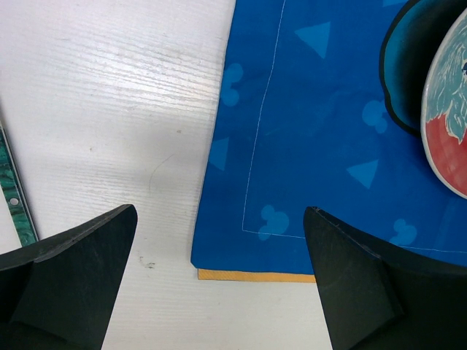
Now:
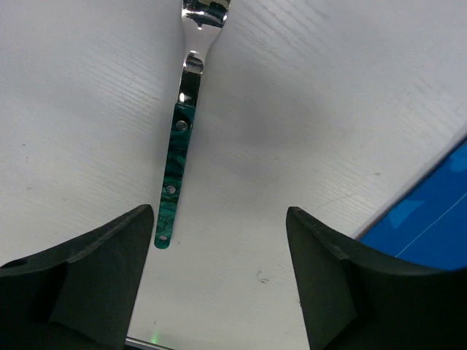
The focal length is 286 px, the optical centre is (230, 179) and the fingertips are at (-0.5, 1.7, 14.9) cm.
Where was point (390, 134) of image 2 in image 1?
[165, 98]
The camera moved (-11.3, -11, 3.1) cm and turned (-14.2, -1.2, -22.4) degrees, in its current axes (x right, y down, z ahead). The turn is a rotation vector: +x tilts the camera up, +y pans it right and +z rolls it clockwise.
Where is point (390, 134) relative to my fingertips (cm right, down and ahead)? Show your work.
Match in image 1: (165, 98)
Lens distortion: small
With the camera's turn undone = (165, 98) rotated by (14.2, 1.2, 22.4) degrees = (218, -5)
Disparity in x = 218 − 390 = -172 px
Pixels from centre = 218 − 230 = -12 px
Depth = (focal length × move right − pixels from centre × move ahead) ÷ disparity = (286 × (-11.3) − (-12) × 3.1) ÷ (-172) = (-3231.8 − (-37.2)) ÷ (-172) = -3194.6 ÷ (-172) = 18.6 cm
Right of the camera ≈ 10.6 cm
Down from the camera ≈ -2.9 cm
From the fingertips = (right, down, depth) − fingertips = (10.6, -2.9, 18.6) − (-0.5, 1.7, 14.9) = (11.1, -4.6, 3.7) cm
Between the fingers? no
